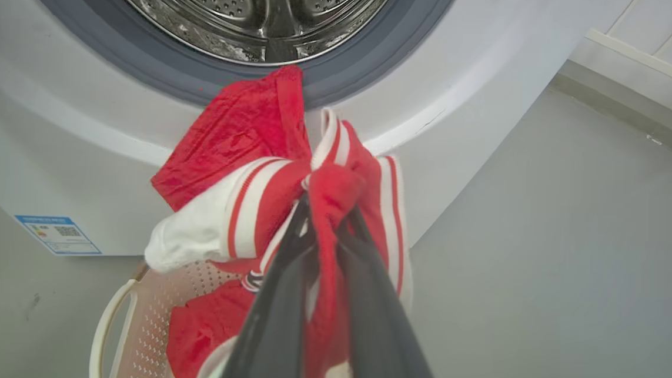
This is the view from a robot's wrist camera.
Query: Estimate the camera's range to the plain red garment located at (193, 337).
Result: 36.6 centimeters.
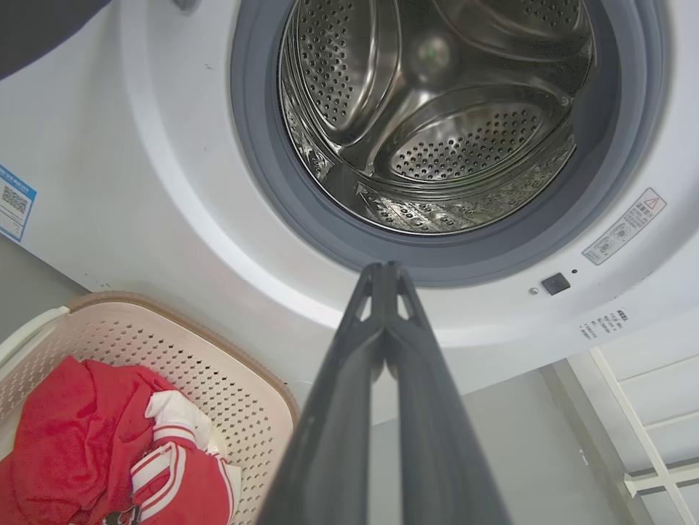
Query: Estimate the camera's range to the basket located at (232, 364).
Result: 45.7 centimeters.
